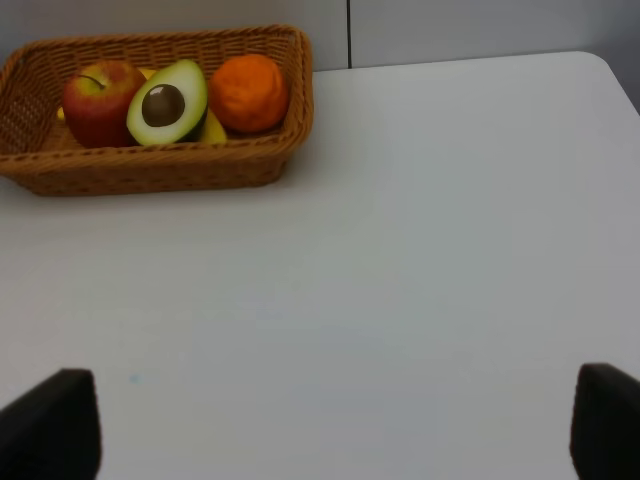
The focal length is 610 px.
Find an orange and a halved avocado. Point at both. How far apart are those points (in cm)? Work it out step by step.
Orange: at (247, 87), depth ≈ 55.4 cm
Halved avocado: at (167, 109), depth ≈ 50.9 cm
Offset across the image ≈ 6.8 cm
Depth offset = 55.4 − 50.9 = 4.5 cm
Total distance = √(offset across the image² + depth offset²) = √(6.8² + 4.5²) = 8.2 cm
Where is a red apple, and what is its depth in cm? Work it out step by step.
Pixel: (98, 94)
Opposite edges: (63, 96), (127, 108)
Size in pixels = √((127 − 63)² + (108 − 96)²) = 65 px
Real size ≈ 5.6 cm
Depth = focal length × real size / size in pixels = 610 × 5.6 / 65 = 52.6 cm
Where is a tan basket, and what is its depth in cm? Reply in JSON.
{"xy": [43, 159], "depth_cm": 49.5}
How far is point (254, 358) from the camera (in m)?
0.438
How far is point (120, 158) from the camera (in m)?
0.494
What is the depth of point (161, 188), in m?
0.550
